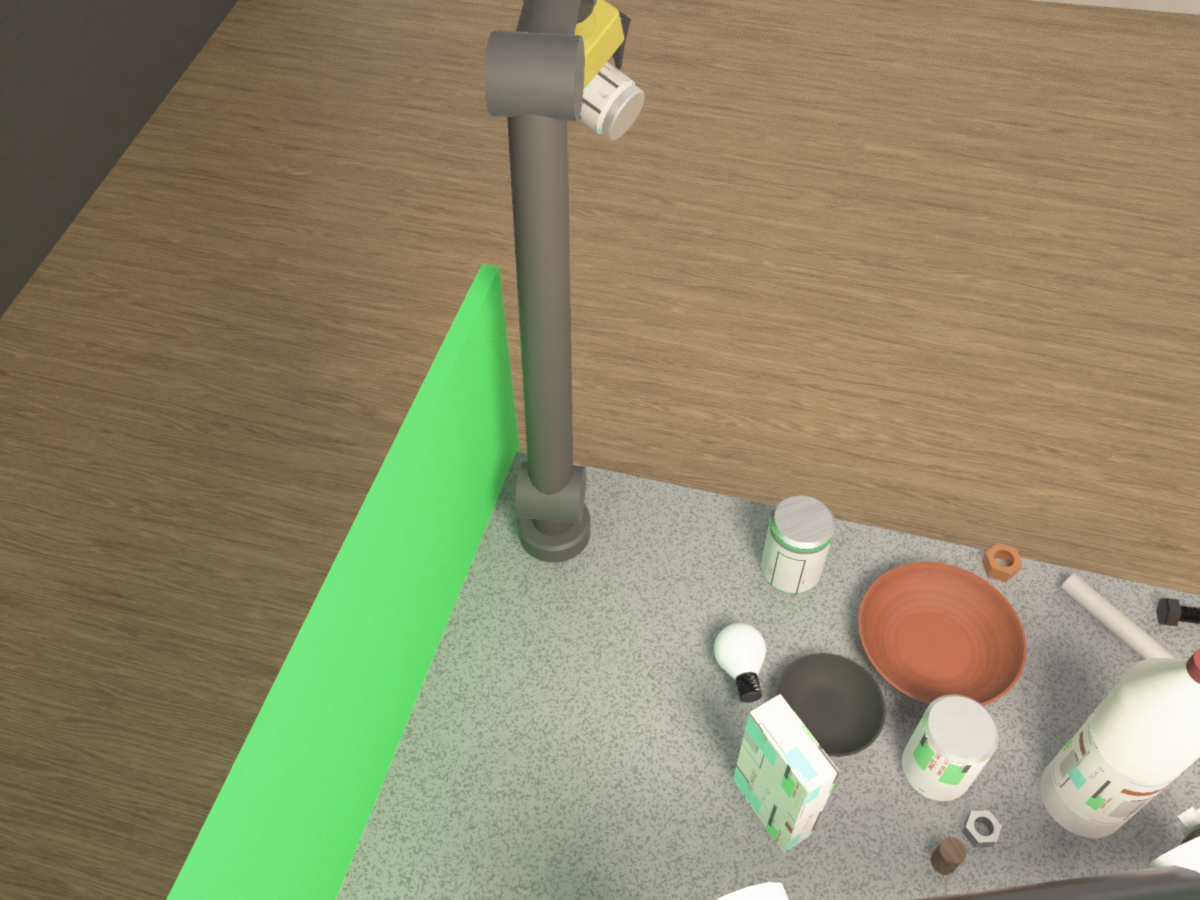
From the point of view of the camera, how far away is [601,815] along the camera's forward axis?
44.15 inches

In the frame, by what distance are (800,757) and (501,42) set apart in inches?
26.82

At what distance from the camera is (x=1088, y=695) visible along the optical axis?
1199 millimetres

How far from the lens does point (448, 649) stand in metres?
1.242

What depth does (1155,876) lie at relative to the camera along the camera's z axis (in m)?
0.760

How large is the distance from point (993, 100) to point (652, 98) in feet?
3.580

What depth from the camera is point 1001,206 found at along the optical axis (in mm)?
3081

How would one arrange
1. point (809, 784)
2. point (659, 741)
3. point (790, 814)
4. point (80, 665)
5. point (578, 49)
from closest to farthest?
point (578, 49), point (809, 784), point (790, 814), point (659, 741), point (80, 665)

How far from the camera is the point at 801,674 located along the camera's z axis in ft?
3.945

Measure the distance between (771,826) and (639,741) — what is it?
0.551 feet

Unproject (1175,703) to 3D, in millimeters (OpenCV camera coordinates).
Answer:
(492, 217, 908)

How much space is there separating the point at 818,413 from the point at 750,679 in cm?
152.1

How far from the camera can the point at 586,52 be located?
1.207 meters

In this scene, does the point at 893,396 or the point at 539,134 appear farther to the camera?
the point at 893,396

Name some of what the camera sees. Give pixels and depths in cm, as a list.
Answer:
- can [797, 543]: 119.9 cm

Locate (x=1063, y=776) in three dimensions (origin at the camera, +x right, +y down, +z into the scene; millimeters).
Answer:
(469, 330, 1074)

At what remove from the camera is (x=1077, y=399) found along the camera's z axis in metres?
2.628

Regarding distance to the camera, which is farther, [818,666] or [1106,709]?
[818,666]
